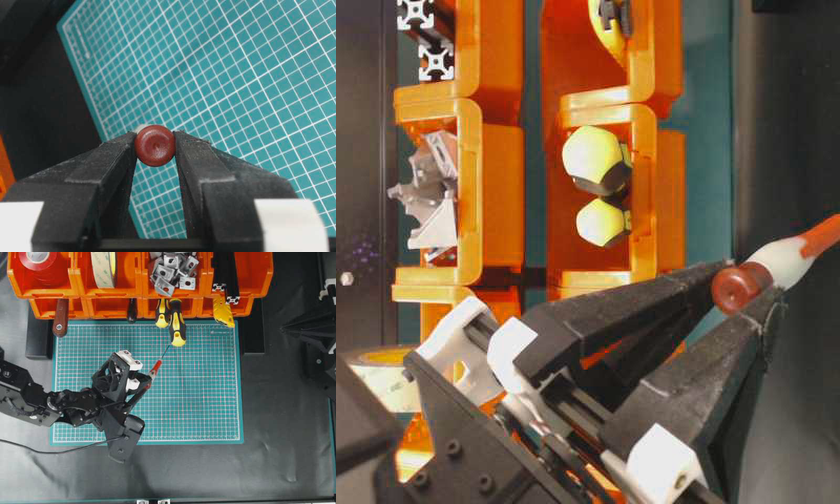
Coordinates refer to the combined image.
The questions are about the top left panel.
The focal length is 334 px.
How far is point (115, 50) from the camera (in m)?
0.36
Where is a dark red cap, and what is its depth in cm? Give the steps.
Location: (154, 145)
Endpoints: (154, 124), (154, 166)
Span in the image = 166 - 124 = 42 px
Real span ≈ 1.8 cm
Depth = focal length × real span / span in the image = 334 × 1.8 / 42 = 14.3 cm
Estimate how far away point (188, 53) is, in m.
0.30
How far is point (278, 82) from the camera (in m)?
0.25
